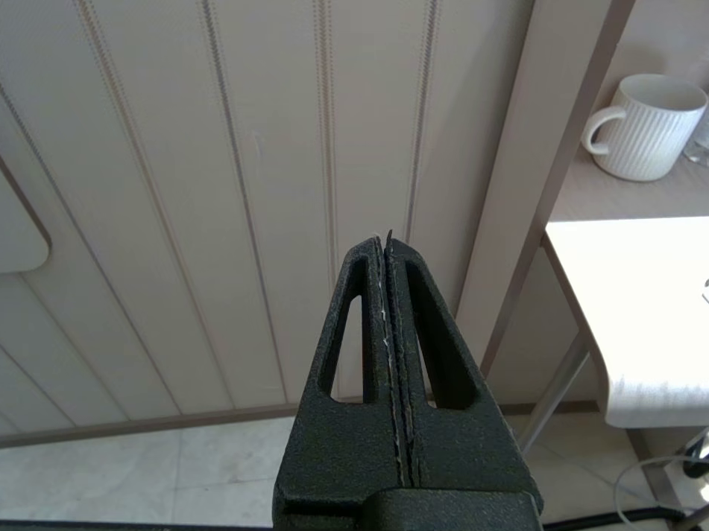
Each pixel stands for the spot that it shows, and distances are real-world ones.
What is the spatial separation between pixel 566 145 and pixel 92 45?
19.33 inches

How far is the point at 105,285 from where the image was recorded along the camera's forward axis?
0.765m

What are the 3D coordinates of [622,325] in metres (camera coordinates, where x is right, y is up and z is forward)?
(0.239, -0.054, 0.444)

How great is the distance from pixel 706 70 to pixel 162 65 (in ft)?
2.083

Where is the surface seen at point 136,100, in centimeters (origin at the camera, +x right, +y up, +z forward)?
(-25.5, 19.1, 55.8)

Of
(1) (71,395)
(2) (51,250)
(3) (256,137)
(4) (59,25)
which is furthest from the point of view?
(1) (71,395)

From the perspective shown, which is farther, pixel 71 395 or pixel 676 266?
pixel 71 395

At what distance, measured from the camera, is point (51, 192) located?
2.066ft

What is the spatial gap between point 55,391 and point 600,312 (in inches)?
39.34

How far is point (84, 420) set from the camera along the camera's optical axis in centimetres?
105.8

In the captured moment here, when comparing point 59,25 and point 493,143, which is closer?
point 59,25

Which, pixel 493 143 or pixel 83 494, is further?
pixel 83 494

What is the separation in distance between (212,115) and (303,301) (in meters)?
0.372

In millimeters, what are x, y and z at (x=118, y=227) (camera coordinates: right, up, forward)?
(-338, 54, 684)

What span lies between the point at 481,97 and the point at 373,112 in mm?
136

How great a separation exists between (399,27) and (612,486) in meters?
1.029

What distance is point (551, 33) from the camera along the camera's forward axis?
468 mm

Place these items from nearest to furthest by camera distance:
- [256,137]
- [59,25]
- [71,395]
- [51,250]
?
[59,25]
[256,137]
[51,250]
[71,395]

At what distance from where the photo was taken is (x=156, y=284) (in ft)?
2.556

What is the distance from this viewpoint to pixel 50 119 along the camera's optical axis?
1.839ft

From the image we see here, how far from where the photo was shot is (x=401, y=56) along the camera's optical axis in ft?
1.851

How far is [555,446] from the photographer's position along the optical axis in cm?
110.1

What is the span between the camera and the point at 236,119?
592 mm
